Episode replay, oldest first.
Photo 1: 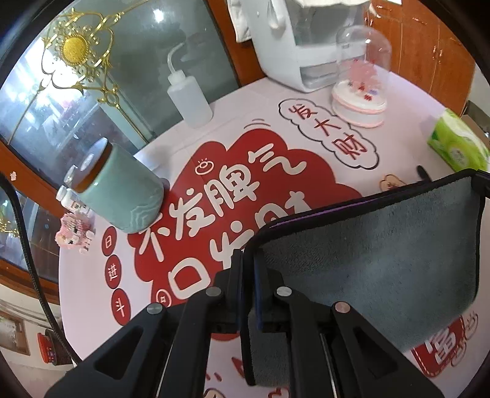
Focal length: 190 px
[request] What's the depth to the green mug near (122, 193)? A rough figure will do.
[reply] Roughly 22 cm.
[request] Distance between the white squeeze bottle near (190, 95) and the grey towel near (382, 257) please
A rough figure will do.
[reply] Approximately 40 cm.
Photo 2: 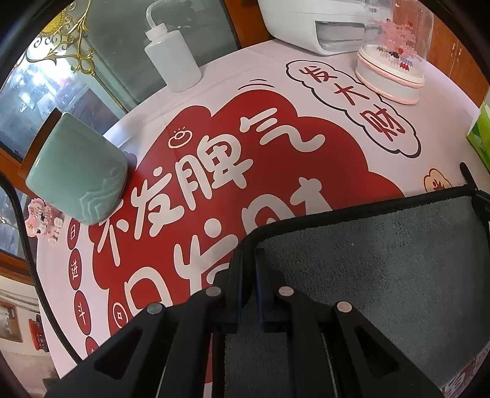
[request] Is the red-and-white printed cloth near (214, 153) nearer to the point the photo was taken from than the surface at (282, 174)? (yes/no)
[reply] No
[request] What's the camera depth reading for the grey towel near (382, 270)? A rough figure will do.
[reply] I'd say 10 cm.
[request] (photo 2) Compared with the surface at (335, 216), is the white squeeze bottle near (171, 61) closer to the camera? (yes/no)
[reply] No
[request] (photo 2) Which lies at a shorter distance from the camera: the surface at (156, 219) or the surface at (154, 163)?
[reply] The surface at (156, 219), by the look of it.
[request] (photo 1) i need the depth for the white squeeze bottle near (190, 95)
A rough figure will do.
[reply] It's 31 cm away.
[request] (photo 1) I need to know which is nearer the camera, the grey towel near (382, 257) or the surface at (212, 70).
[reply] The grey towel near (382, 257) is nearer.
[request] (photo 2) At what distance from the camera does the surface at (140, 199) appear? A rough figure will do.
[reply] About 19 cm.
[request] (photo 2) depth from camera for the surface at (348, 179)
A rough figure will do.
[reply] I'd say 14 cm.
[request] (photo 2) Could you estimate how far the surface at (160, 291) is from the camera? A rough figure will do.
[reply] 14 cm, roughly.
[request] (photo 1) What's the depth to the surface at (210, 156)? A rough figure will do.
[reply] Close to 32 cm.
